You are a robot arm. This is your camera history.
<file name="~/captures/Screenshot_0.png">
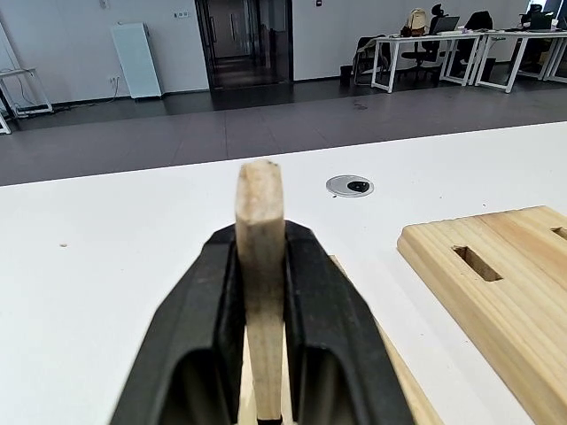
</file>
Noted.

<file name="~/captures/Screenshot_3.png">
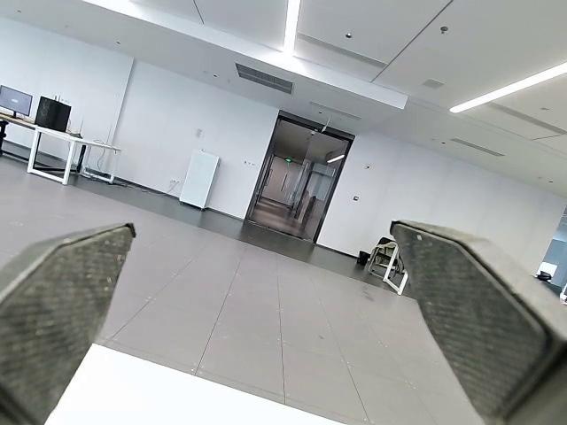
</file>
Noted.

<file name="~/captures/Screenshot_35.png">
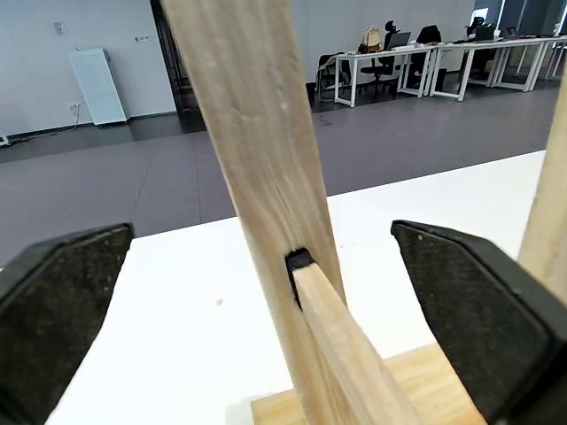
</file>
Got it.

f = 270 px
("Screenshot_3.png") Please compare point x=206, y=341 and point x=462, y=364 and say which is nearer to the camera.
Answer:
point x=462, y=364
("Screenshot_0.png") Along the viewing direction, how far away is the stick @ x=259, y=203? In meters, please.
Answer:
approximately 0.068 metres
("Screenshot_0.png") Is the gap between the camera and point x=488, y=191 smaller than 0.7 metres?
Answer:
yes
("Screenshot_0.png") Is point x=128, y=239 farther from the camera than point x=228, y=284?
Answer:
yes
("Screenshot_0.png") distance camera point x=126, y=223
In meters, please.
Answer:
approximately 0.284 metres
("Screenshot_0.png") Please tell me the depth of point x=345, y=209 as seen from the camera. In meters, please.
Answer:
approximately 0.290 metres
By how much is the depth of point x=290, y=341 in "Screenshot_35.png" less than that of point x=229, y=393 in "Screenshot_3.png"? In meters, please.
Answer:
0.288 metres
